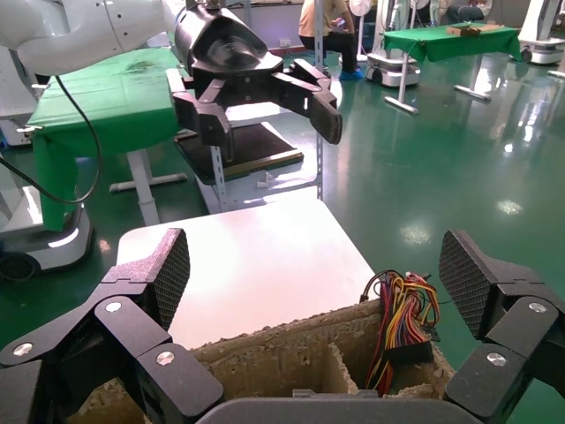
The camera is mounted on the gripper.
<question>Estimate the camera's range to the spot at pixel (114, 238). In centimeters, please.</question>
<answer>218.0 cm.</answer>
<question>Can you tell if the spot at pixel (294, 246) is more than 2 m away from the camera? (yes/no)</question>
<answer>No.</answer>
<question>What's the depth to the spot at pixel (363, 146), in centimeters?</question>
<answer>318.5 cm.</answer>
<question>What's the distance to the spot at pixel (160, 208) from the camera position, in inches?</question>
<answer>95.8 in.</answer>
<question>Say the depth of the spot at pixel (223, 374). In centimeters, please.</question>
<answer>44.7 cm.</answer>
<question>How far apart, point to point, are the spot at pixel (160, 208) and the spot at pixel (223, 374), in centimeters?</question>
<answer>211.6 cm.</answer>
